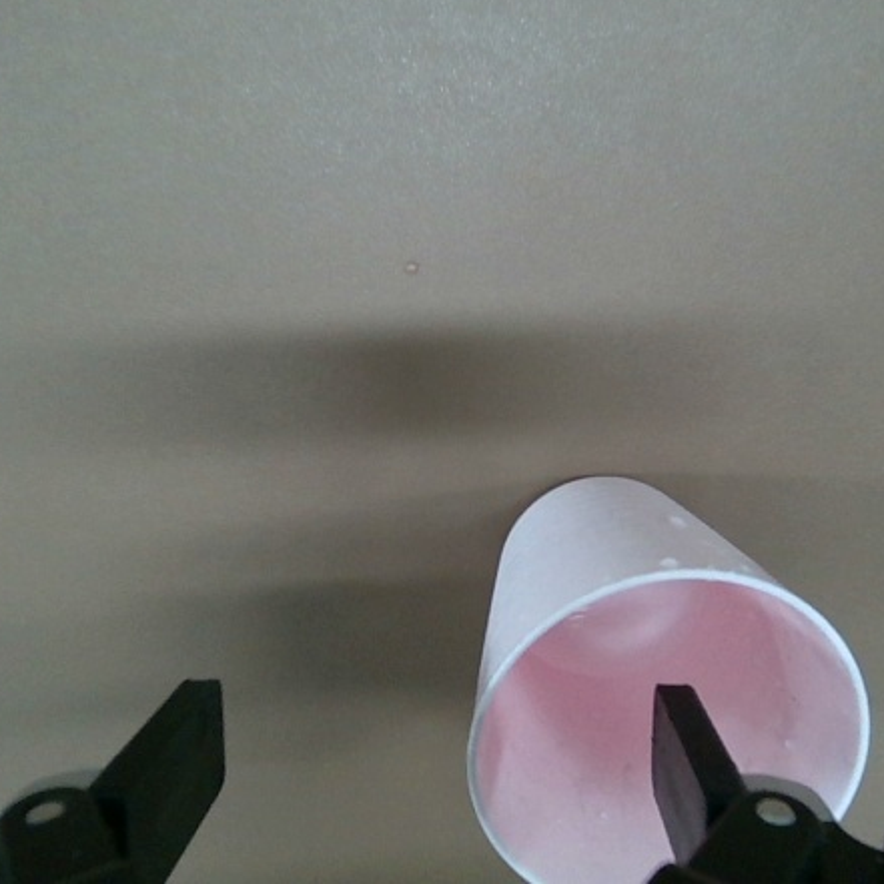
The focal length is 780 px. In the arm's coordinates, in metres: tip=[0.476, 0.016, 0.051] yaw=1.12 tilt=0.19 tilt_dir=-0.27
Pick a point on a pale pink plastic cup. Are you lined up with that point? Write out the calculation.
Pale pink plastic cup: pixel (792, 714)
Where the gripper would land: (445, 569)
Offset right in the picture ≈ 0.075 m
Offset up in the picture ≈ -0.003 m
Picture right, in the arm's axes = (cos(yaw), sin(yaw)) = (cos(1.12), sin(1.12)) = (0.436, 0.900)
Picture up, in the arm's axes = (-sin(yaw), cos(yaw)) = (-0.900, 0.436)
Move = offset right × picture right + offset up × picture up = 0.075 × (0.436, 0.900) + (-0.003) × (-0.900, 0.436) = (0.035, 0.066) m
Target = tip + move = (0.476, 0.016) + (0.035, 0.066) = (0.511, 0.082) m
Length of the move = √(0.035² + 0.066²) = 0.075 m
Lined up (within 0.02 m)? 0.075 ≥ 0.02, so no
